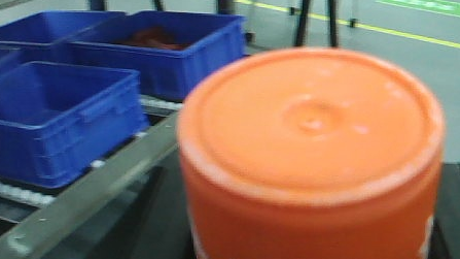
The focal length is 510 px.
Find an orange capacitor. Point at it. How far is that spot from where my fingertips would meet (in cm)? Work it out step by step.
Where the fingertips would meet: at (306, 185), depth ≈ 12.0 cm
Orange capacitor: at (311, 170), depth ≈ 7.5 cm
Forward = object depth - fingertip depth = 7.5 - 12.0 = -4.5 cm
Right of the fingertips ≈ 0.1 cm
Down from the fingertips ≈ -1.4 cm
Distance = √(forward² + right² + down²) = √((-4.5)² + 0.1² + (-1.4)²) = 4.7 cm
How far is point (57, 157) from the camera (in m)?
1.093
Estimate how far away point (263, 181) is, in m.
0.074
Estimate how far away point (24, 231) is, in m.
1.023
